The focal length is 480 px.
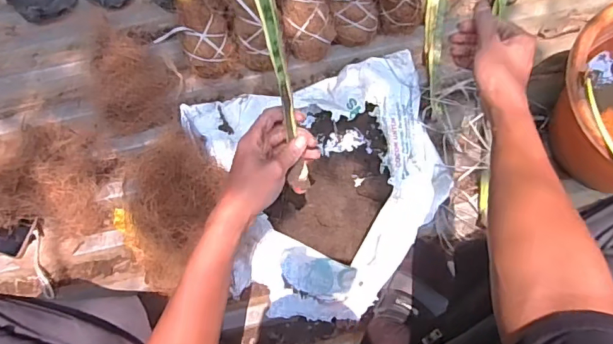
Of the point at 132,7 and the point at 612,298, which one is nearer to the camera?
the point at 612,298

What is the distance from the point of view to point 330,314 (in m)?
0.679

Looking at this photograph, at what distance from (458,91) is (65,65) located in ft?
2.319

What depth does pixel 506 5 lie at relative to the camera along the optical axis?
0.855 meters

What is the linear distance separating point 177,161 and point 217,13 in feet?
0.837

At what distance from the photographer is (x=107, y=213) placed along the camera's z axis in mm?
785

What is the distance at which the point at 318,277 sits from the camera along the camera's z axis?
2.223ft

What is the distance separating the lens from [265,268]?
71.2 centimetres

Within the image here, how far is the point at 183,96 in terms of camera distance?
83.9cm

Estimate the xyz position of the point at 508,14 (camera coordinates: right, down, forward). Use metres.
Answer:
(0.369, -0.288, 0.877)

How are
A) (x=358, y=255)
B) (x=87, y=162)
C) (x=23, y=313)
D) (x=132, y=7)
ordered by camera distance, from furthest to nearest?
1. (x=132, y=7)
2. (x=87, y=162)
3. (x=358, y=255)
4. (x=23, y=313)

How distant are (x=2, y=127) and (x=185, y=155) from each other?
381mm

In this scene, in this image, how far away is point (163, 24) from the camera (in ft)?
3.037

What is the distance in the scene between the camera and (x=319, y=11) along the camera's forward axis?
0.803 m

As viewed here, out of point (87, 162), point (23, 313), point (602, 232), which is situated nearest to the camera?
point (602, 232)

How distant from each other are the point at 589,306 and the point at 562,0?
0.721m

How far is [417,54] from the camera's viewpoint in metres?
0.860

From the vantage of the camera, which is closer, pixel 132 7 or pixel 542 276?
pixel 542 276

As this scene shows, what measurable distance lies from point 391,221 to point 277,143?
238mm

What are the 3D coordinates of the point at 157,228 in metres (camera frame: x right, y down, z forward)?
(-0.218, 0.083, 0.706)

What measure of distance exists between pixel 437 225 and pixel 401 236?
0.082 meters

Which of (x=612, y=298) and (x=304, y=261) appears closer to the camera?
(x=612, y=298)

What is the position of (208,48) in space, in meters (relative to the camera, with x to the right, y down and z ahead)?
(-0.163, -0.206, 0.798)
